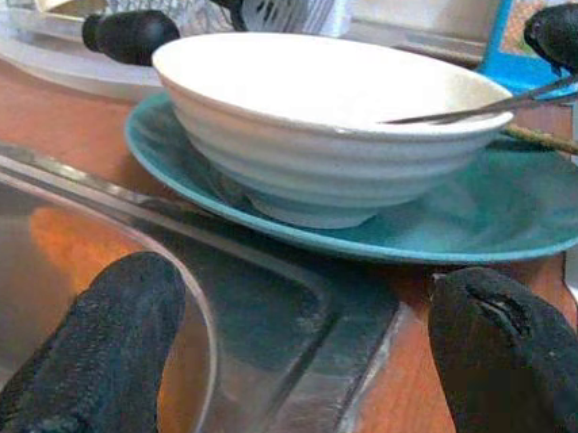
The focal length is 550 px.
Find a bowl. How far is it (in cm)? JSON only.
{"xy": [306, 175], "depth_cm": 20.4}
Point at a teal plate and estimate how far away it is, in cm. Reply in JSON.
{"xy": [523, 204], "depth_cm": 27.2}
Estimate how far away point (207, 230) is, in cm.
24.6
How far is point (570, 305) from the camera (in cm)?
24.2
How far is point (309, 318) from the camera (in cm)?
20.1
